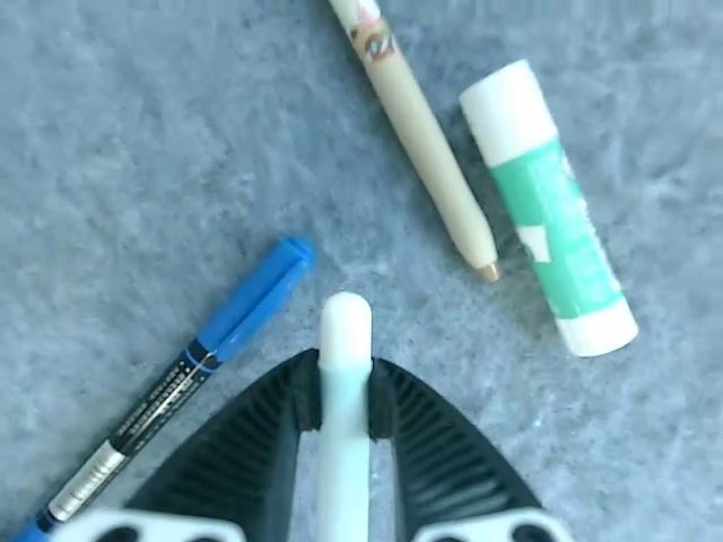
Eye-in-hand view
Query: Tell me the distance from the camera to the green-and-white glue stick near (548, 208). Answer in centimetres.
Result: 13.5cm
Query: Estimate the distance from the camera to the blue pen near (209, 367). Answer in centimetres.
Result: 14.7cm
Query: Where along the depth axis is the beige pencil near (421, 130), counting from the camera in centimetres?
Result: 14.0cm
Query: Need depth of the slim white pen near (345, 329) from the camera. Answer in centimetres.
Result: 12.2cm
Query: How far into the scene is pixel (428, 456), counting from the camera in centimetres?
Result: 9.2cm
